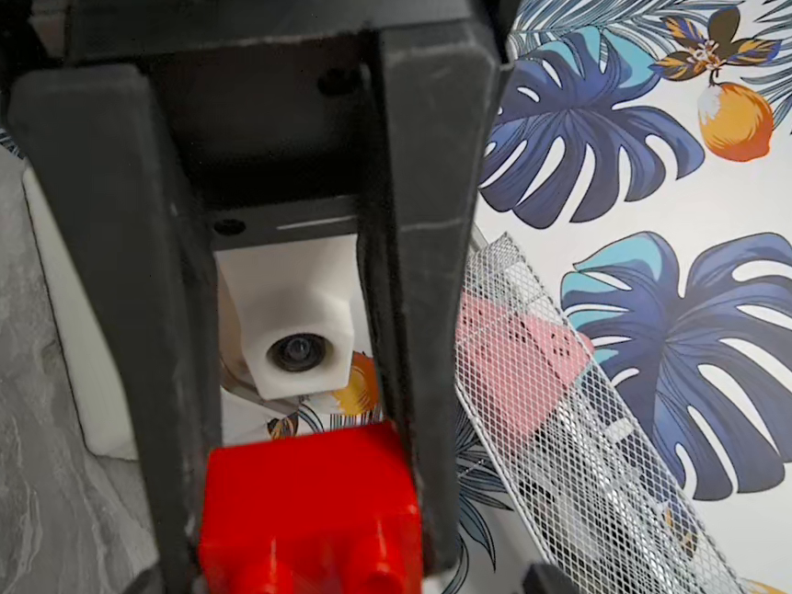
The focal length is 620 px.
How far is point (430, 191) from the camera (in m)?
0.096
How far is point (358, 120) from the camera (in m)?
0.119
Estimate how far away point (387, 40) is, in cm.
9.7
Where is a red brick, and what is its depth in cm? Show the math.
Location: (311, 551)
Edges: (208, 587), (421, 551)
Apparent size = √((421 - 208)² + (587 - 551)²) = 216 px
True size ≈ 3.3 cm
Distance from the camera = focal length × true size / apparent size = 620 × 3.3 / 216 = 9.5 cm
